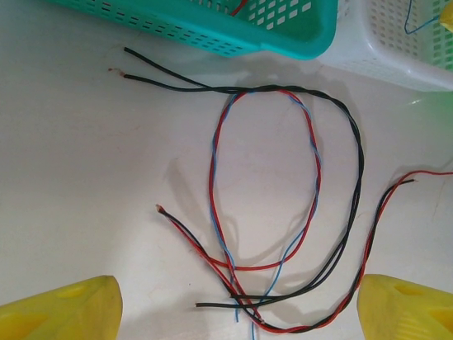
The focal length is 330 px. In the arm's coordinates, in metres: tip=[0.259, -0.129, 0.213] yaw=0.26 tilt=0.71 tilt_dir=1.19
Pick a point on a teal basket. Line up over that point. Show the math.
Teal basket: at (287, 19)
Spot straight below the gripper: (130, 237)
Gap right in the image ≈ 0.111 m
Gap up in the image ≈ 0.179 m
Image right, in the arm's axes = (cos(yaw), sin(yaw)) = (cos(0.26), sin(0.26)) = (0.966, 0.257)
Image up, in the arm's axes = (-sin(yaw), cos(yaw)) = (-0.257, 0.966)
Move = gap right × image right + gap up × image up = 0.111 × (0.966, 0.257) + 0.179 × (-0.257, 0.966) = (0.061, 0.201) m
Target = tip + move = (0.259, -0.129) + (0.061, 0.201) = (0.320, 0.072) m
Distance to move = √(0.061² + 0.201²) = 0.210 m
Lined up already (within 0.02 m)? 0.210 ≥ 0.02, so no
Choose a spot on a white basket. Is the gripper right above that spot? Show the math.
White basket: at (380, 8)
Spot straight below the gripper: (130, 237)
Gap right in the image ≈ 0.300 m
Gap up in the image ≈ 0.274 m
Image right, in the arm's axes = (cos(yaw), sin(yaw)) = (cos(0.26), sin(0.26)) = (0.966, 0.257)
Image up, in the arm's axes = (-sin(yaw), cos(yaw)) = (-0.257, 0.966)
Move = gap right × image right + gap up × image up = 0.300 × (0.966, 0.257) + 0.274 × (-0.257, 0.966) = (0.219, 0.342) m
Target = tip + move = (0.259, -0.129) + (0.219, 0.342) = (0.478, 0.213) m
Distance to move = √(0.219² + 0.342²) = 0.406 m
Lined up (within 0.02 m)? 0.406 ≥ 0.02, so no
